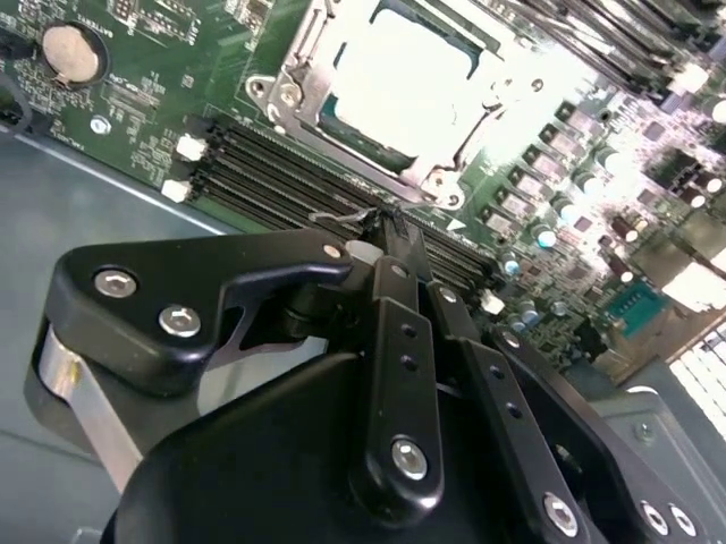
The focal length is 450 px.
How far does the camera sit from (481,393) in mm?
88

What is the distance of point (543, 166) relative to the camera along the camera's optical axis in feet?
0.608

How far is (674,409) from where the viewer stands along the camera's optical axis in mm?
189

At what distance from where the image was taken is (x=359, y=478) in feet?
0.206

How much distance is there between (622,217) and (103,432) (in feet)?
0.702

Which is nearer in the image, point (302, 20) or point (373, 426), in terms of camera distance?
point (373, 426)

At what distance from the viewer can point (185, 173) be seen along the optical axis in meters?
0.181

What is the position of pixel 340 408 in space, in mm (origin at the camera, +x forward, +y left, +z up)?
(78, 4, -24)

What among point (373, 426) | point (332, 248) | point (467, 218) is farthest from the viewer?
point (467, 218)

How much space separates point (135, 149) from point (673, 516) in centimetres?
21.5

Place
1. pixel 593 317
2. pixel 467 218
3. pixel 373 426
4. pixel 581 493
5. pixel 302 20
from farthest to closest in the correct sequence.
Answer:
pixel 593 317 > pixel 467 218 > pixel 302 20 > pixel 581 493 > pixel 373 426

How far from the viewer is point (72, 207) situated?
0.567 ft

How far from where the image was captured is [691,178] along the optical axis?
182 millimetres

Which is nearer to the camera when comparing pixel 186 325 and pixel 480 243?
pixel 186 325

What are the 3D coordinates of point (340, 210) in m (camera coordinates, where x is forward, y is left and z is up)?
(0.204, 0.009, 0.026)

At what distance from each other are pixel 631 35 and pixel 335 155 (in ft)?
0.394

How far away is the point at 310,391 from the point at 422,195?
137mm

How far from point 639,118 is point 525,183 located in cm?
5.1

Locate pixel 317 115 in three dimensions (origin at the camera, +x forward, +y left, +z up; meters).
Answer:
(0.177, 0.018, 0.061)

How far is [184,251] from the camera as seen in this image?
0.293 ft

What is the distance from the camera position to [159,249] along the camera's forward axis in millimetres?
86

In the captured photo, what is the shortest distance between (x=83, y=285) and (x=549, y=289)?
209 millimetres

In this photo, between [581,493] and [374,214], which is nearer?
[581,493]
